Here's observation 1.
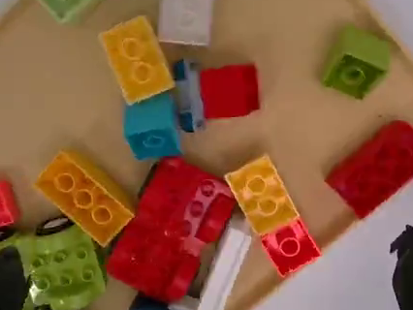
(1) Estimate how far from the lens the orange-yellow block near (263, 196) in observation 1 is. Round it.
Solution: 25cm
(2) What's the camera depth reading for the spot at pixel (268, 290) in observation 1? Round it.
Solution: 29cm
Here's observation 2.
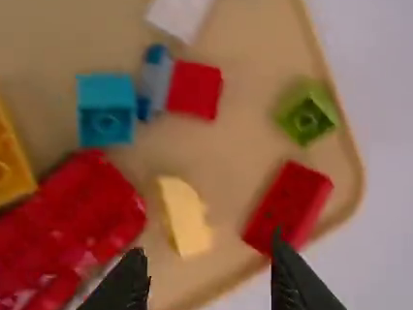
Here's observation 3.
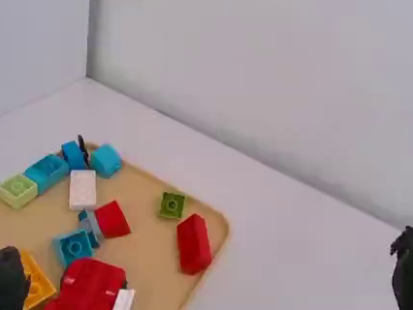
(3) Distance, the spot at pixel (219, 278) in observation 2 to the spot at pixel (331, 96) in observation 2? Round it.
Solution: 15cm
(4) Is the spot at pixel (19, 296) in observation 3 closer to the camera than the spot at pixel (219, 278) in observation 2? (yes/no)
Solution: Yes
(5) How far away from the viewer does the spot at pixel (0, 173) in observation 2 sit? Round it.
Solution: 20cm
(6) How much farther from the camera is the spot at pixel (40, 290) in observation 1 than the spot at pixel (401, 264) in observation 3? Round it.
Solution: 18cm
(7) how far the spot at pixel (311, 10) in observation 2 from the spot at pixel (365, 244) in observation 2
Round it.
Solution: 19cm
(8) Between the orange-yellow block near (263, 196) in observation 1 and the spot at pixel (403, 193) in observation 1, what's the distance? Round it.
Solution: 11cm
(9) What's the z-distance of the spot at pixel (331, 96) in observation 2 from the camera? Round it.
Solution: 28cm
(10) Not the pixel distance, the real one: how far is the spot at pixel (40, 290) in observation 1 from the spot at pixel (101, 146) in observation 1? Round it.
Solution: 11cm
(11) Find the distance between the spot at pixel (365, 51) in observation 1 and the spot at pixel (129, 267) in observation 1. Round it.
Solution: 21cm
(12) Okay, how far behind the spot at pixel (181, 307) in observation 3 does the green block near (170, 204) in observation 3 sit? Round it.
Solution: 9cm
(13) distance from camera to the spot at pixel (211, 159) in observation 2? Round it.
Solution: 26cm
